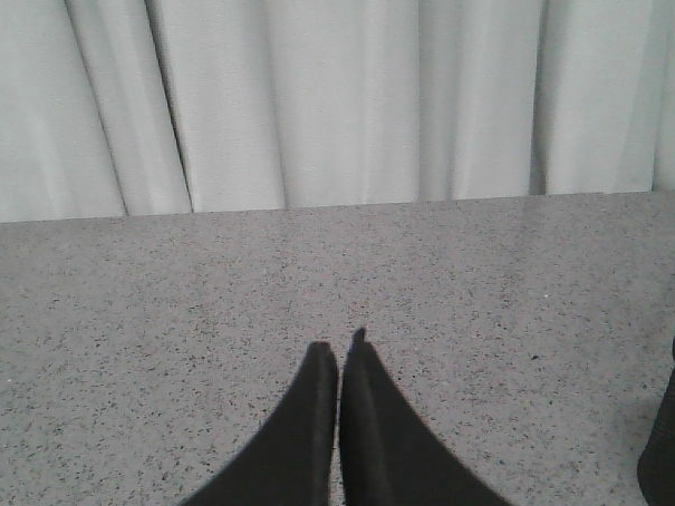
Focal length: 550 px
<question>For the log: distance between the spot at pixel [408, 468] and the spot at pixel [280, 279]? Answer in centimeters.</question>
<answer>about 44.0 cm</answer>
<question>For the log: distance between the spot at pixel [442, 377] and the spot at pixel [534, 437]? Answer in centimeters.</question>
<answer>about 7.2 cm</answer>
<question>For the log: distance between the spot at pixel [238, 51] and the spot at pixel [78, 356]? Answer in centimeters.</question>
<answer>about 31.4 cm</answer>
<question>Tell me how far into the scene the spot at pixel [55, 2] sits, measured from the camera. Answer in centimeters.</question>
<answer>about 50.7 cm</answer>
